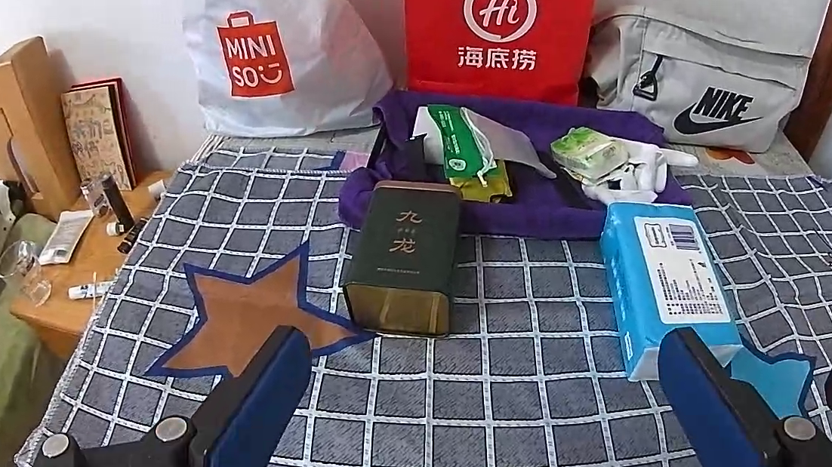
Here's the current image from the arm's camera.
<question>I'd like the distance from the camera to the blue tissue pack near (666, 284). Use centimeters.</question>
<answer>Looks like 35.1 cm.</answer>
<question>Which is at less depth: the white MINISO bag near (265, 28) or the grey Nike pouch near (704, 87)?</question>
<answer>That's the white MINISO bag.</answer>
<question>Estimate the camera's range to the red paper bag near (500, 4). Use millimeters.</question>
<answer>514 mm or so.</answer>
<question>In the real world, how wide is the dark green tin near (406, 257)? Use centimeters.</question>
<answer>I'd estimate 8.0 cm.</answer>
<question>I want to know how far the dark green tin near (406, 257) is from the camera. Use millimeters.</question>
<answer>Around 346 mm.</answer>
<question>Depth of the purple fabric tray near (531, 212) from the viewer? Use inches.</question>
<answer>Depth: 17.2 in.</answer>
